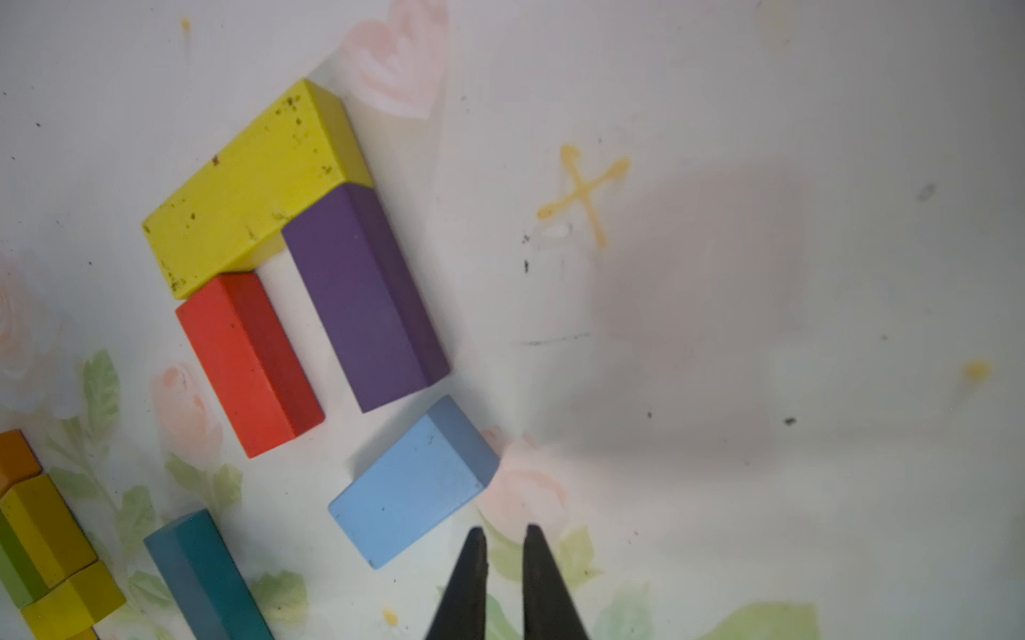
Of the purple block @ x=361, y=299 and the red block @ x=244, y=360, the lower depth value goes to the purple block.
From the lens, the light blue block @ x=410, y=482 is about 0.12 m away.
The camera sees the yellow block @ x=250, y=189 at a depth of 0.11 m.
